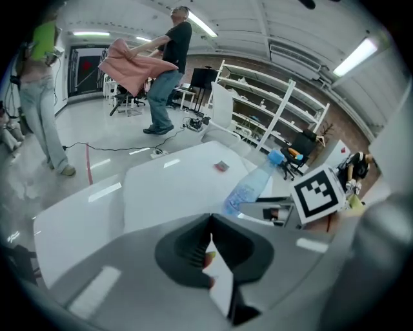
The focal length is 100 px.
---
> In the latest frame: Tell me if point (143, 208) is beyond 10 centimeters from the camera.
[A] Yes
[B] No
A
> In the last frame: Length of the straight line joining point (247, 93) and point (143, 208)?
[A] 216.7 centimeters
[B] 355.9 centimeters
B
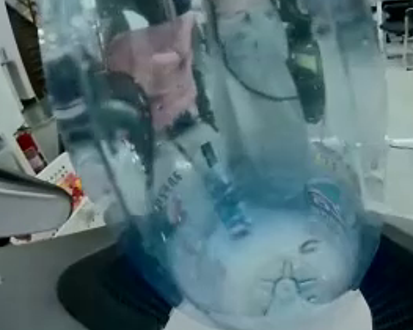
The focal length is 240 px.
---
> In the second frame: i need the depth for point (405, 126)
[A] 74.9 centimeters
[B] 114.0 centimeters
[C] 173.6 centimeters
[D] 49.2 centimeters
B
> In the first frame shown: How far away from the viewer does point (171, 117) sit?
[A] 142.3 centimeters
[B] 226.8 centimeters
B
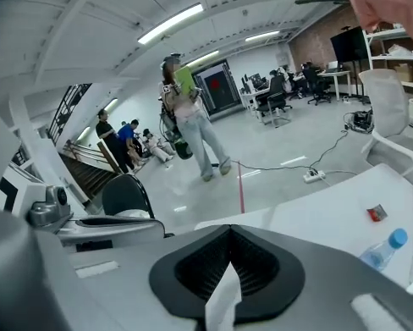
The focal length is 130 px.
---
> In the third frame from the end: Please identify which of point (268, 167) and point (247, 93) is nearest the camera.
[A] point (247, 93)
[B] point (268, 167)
B
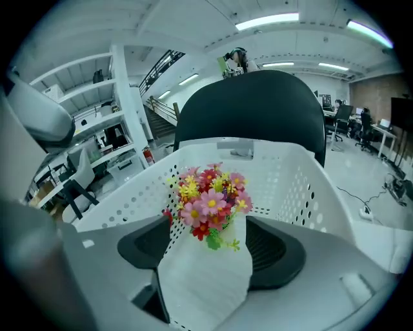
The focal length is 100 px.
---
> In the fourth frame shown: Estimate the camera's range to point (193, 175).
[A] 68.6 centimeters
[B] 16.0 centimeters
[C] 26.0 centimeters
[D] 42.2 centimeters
B
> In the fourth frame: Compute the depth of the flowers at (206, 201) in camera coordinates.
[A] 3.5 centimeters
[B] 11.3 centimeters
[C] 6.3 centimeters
B
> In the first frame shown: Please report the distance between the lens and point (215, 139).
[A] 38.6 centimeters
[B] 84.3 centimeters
B
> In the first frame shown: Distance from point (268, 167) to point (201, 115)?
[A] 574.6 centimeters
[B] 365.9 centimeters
B
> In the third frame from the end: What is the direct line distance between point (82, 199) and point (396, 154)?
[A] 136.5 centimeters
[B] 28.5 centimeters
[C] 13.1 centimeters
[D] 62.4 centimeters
A
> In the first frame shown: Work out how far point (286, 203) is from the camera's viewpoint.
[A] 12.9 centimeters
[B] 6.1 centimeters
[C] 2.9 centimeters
A
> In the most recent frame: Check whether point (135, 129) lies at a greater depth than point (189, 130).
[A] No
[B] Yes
B
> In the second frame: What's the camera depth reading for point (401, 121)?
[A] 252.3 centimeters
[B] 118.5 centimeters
B
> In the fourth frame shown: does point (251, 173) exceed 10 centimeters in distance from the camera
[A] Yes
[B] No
A
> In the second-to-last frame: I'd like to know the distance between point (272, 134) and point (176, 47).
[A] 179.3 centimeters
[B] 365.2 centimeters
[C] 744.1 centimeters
B
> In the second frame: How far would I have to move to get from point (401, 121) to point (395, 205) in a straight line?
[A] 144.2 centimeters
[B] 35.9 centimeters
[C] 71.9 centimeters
C
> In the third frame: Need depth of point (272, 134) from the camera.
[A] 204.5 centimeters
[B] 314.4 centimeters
A
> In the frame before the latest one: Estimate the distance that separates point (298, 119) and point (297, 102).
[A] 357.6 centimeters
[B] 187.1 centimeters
B
